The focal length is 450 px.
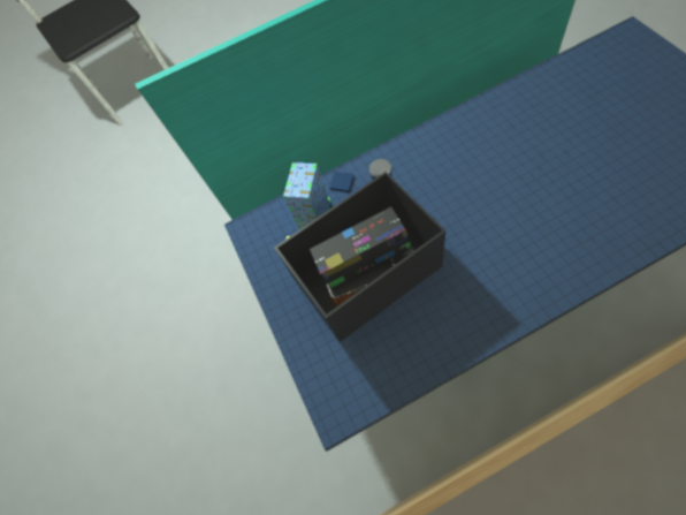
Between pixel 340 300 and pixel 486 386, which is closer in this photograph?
pixel 340 300

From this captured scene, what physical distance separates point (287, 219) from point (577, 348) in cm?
119.2

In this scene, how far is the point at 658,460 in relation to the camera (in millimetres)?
1448

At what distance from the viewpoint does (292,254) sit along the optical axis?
3.298 ft

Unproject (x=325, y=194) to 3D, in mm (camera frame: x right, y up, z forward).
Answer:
(-45, 160, 1128)

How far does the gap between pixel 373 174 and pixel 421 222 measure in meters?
0.167

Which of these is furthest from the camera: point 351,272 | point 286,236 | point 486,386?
point 486,386

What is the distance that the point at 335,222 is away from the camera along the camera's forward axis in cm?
101.7

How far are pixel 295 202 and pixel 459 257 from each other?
1.340 feet

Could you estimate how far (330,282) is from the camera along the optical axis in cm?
96.1

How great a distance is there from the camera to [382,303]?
995 millimetres

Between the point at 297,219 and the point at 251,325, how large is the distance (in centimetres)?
91.5

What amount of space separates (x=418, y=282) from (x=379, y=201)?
0.701 feet

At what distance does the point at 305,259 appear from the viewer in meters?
1.056

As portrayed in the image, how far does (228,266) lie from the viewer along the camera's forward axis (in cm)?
202.8

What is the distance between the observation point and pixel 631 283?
5.621 ft

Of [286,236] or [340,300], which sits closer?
[340,300]

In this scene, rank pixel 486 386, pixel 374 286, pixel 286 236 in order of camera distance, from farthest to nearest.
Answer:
1. pixel 486 386
2. pixel 286 236
3. pixel 374 286

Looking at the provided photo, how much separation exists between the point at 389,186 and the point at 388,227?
13.4 centimetres

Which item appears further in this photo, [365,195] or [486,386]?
[486,386]

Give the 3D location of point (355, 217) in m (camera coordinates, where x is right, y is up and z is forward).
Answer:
(0.028, 0.095, 1.050)

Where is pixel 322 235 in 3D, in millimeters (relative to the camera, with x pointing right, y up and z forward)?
(-46, 50, 1024)

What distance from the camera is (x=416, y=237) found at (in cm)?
107.9
